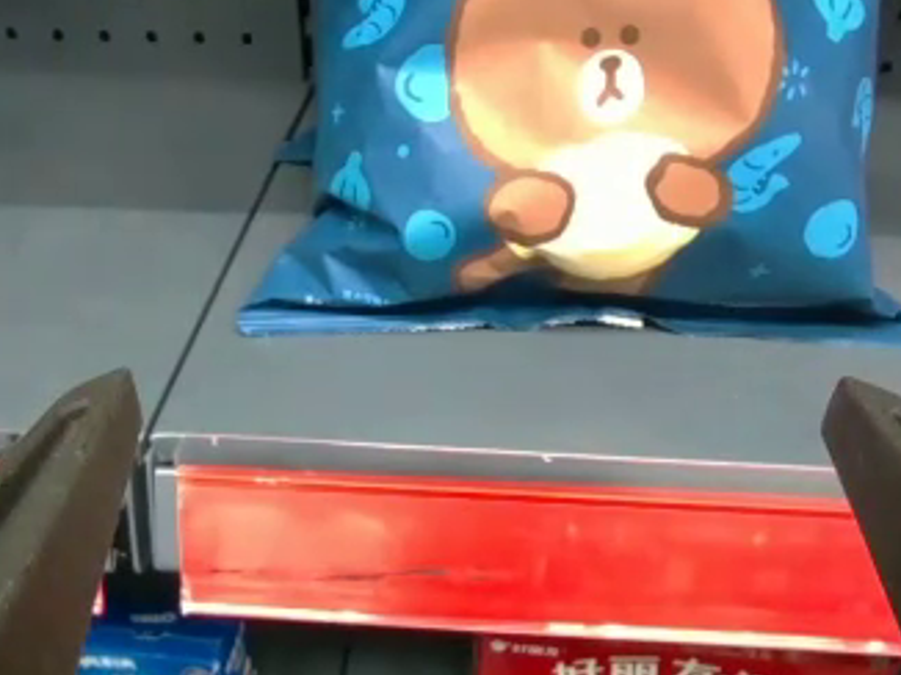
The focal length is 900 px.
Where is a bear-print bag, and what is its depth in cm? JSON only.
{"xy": [598, 89], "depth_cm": 23.6}
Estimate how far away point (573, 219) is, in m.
0.25
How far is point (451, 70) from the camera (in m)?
0.24
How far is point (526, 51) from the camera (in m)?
0.23
